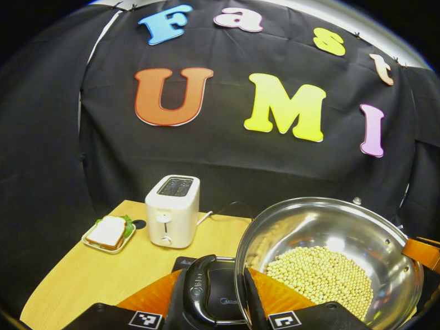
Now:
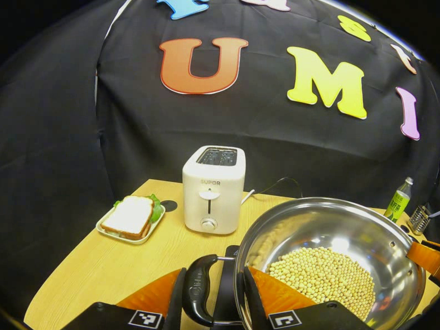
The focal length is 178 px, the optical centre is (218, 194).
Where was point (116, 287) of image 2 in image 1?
[99, 291]
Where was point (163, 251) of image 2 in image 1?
[137, 259]
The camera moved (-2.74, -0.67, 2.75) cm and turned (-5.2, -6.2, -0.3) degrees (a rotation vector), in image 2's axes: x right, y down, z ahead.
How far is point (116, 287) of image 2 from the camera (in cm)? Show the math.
Same point in image 1: (99, 291)
Lens distortion: too large to triangulate
Depth by eye ≈ 26.9 cm
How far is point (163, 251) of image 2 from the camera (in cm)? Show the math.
Same point in image 1: (137, 259)
Lens distortion: too large to triangulate
Depth by eye ≈ 38.4 cm
